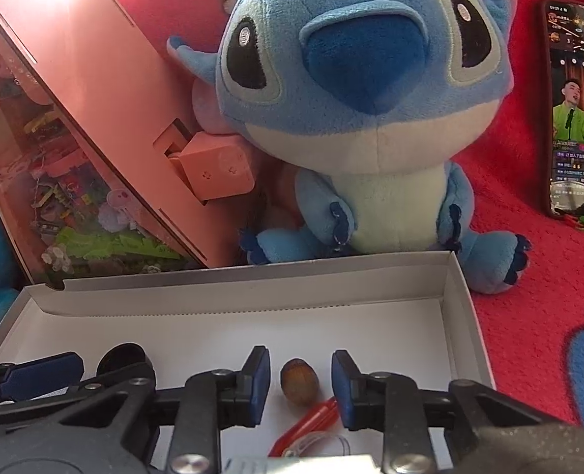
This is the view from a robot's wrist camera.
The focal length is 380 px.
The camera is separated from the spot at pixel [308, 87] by 13.8 centimeters.
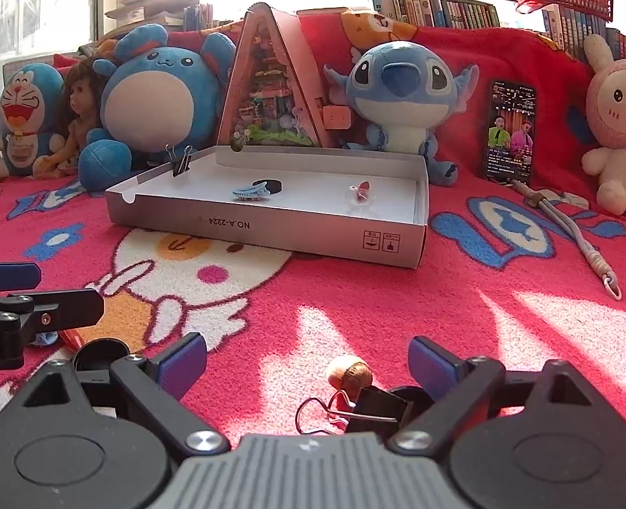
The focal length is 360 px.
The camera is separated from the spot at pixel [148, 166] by 51.3 centimeters.
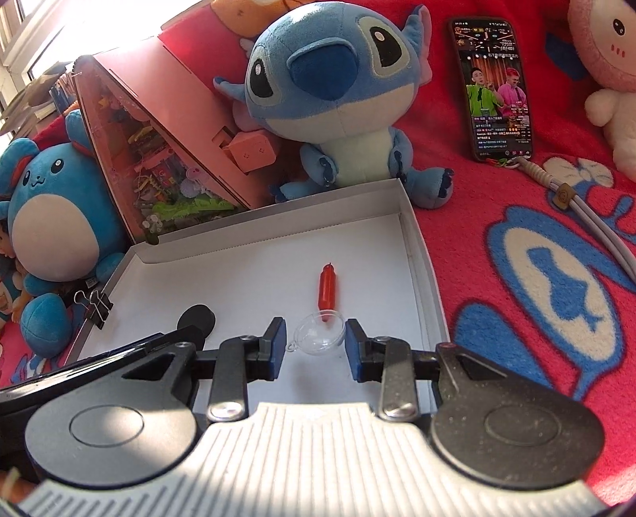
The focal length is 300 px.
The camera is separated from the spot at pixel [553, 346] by 12.1 centimeters.
